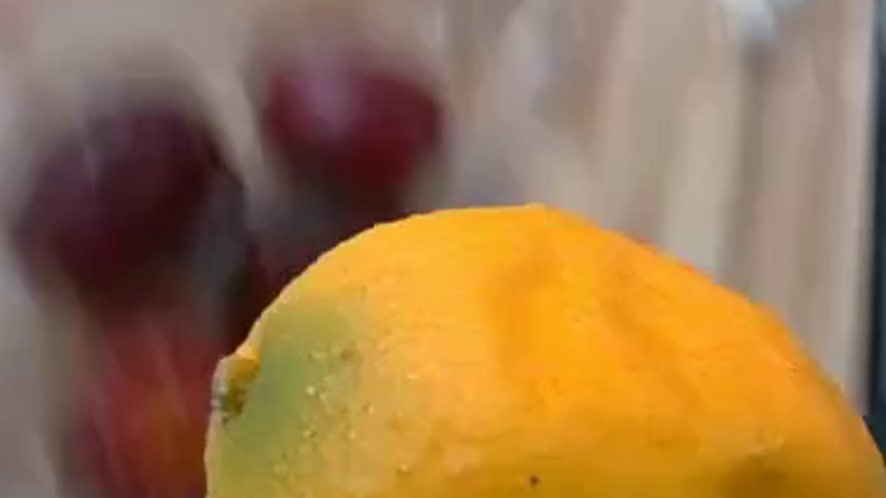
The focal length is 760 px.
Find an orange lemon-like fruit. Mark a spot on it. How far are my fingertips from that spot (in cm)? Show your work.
Where the fingertips would meet: pixel (561, 489), depth: about 11.0 cm
Orange lemon-like fruit: pixel (544, 468), depth: about 6.5 cm
Ahead = object depth - fingertip depth = 6.5 - 11.0 = -4.5 cm
Right of the fingertips: about -0.6 cm
Down from the fingertips: about -0.9 cm
Total distance = sqrt(ahead^2 + right^2 + down^2) = sqrt((-4.5)^2 + (-0.6)^2 + (-0.9)^2) = 4.6 cm
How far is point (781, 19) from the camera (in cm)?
49.2
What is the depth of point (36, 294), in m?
0.290
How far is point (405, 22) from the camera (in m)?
0.388
